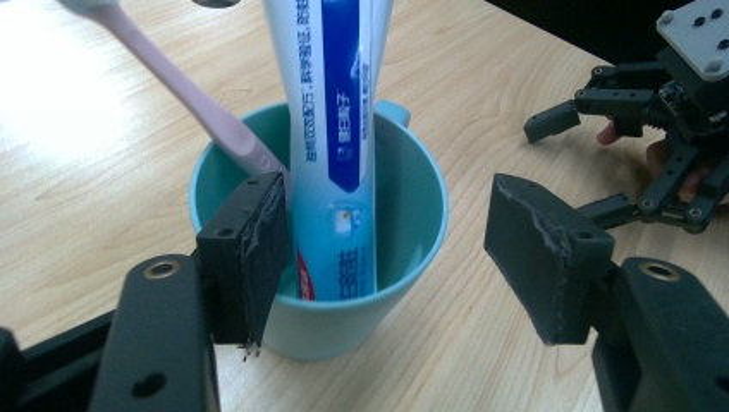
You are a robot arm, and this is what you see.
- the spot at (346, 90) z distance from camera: 0.111 meters.
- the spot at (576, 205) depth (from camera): 0.281 meters.
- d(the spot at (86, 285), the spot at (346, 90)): 0.178 meters.
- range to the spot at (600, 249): 0.071 meters.
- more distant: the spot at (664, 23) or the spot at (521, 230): The spot at (664, 23).
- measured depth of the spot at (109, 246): 0.206 meters.
